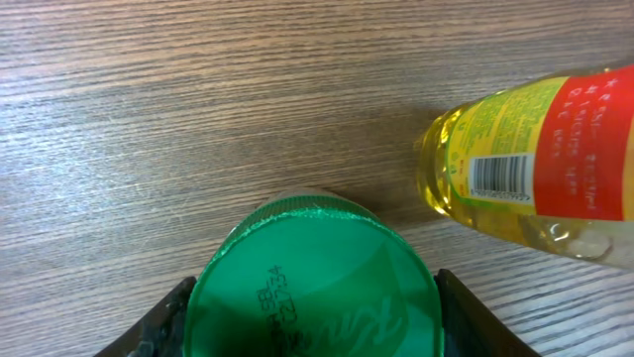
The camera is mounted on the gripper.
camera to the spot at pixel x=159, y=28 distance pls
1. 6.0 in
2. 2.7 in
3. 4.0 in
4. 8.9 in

1. 6.0 in

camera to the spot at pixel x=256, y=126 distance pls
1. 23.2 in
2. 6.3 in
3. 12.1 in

2. 6.3 in

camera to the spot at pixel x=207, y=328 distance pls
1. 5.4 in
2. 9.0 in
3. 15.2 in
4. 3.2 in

4. 3.2 in

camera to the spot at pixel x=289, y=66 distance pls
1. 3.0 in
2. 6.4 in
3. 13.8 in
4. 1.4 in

2. 6.4 in

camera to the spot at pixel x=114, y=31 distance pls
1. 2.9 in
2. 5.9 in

2. 5.9 in

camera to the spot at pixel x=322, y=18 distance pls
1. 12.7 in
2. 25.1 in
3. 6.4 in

3. 6.4 in

